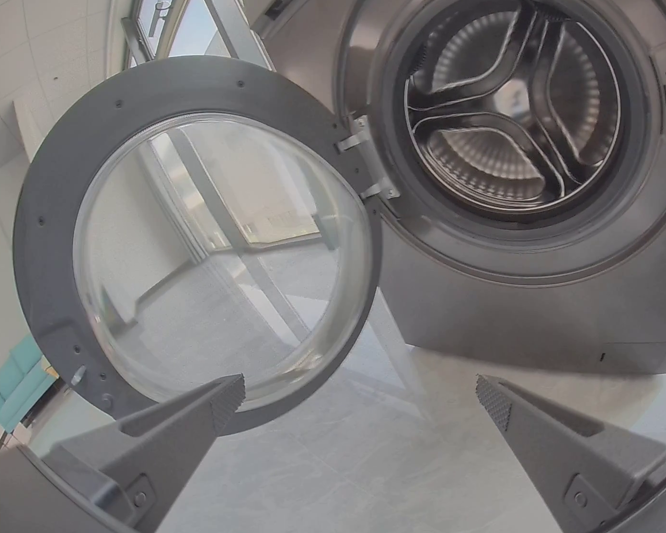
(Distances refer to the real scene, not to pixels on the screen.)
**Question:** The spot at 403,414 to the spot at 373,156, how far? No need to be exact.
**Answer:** 20 in

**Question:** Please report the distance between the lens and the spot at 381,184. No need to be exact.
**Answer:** 14 in

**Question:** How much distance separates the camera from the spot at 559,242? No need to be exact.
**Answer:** 9 in

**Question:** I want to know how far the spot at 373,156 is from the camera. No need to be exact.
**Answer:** 13 in

